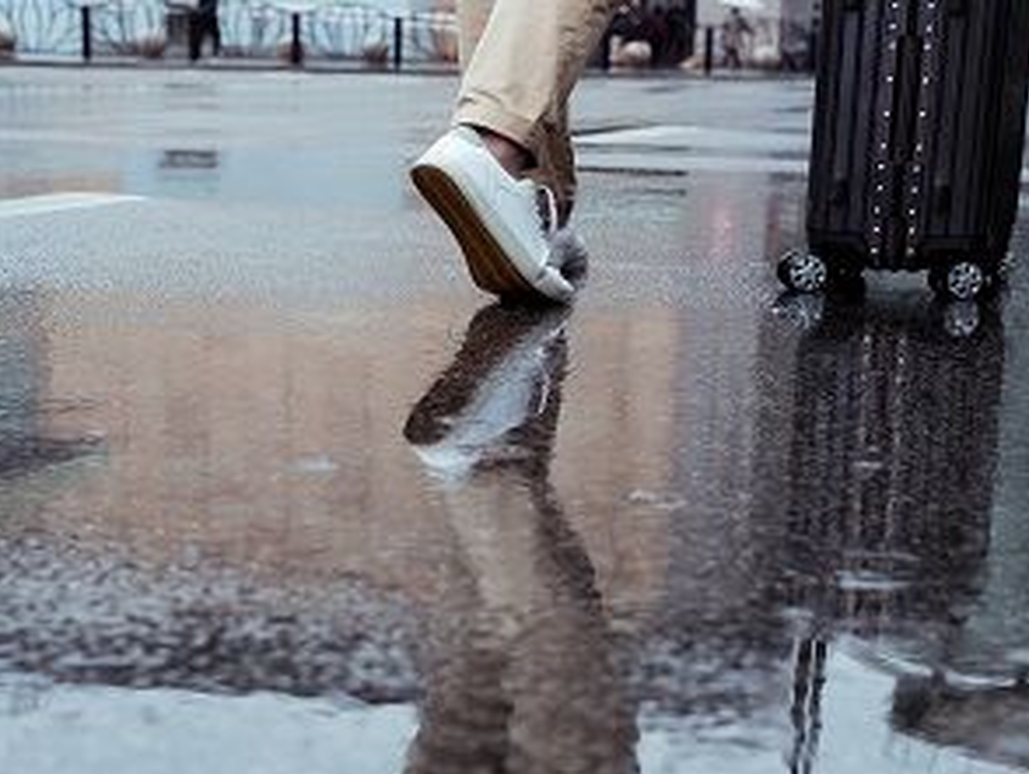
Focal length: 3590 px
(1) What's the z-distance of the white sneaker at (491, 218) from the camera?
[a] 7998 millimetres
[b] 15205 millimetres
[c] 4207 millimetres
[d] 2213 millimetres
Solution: c
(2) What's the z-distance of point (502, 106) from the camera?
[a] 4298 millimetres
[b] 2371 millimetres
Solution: a
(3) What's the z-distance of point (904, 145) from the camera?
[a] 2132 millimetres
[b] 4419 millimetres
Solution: b
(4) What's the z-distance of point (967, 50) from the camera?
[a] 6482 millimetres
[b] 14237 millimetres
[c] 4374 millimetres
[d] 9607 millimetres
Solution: c
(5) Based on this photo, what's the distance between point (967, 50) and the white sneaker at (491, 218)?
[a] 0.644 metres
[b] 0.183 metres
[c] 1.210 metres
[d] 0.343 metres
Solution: a
